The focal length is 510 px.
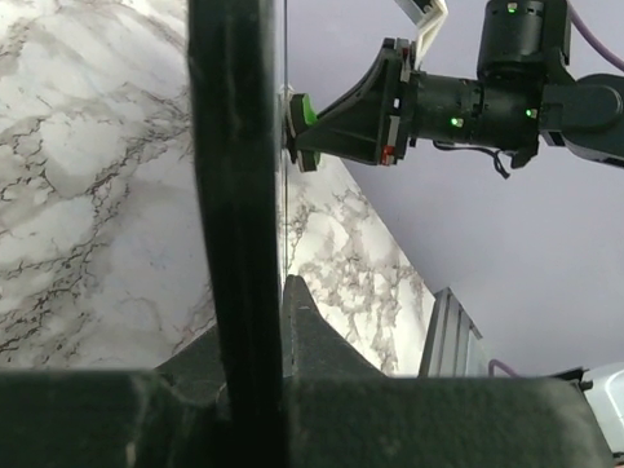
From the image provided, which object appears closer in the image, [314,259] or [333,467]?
[333,467]

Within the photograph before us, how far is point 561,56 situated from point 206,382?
423 mm

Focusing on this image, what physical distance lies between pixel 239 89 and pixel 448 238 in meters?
0.683

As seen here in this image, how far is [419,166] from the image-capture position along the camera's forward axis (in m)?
0.674

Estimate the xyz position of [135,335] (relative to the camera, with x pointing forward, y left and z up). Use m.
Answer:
(0.273, 0.096, -0.055)

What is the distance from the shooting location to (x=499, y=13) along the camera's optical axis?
417mm

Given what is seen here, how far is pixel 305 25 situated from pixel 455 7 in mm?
188

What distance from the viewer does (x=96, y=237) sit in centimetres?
28.3

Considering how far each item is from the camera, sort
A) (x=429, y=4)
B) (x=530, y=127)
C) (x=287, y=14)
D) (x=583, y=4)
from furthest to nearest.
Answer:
(x=287, y=14) → (x=583, y=4) → (x=530, y=127) → (x=429, y=4)

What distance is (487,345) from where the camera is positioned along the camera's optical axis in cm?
73.7

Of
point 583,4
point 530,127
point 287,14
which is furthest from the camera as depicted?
point 287,14

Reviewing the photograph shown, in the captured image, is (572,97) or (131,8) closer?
(572,97)

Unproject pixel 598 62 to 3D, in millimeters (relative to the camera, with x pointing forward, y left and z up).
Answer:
(564, -322, 192)

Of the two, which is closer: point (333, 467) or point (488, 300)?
point (333, 467)

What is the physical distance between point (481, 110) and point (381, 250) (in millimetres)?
239

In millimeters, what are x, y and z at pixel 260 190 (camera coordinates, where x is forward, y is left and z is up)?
(46, 5, 4)

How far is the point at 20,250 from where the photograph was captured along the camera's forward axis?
0.795 feet

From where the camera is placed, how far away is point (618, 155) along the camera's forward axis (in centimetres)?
37.8

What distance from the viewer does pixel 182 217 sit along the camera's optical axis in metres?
0.352

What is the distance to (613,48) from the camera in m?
0.550

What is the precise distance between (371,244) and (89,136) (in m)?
0.364

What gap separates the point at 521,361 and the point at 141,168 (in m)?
0.614

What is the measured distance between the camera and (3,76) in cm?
28.4
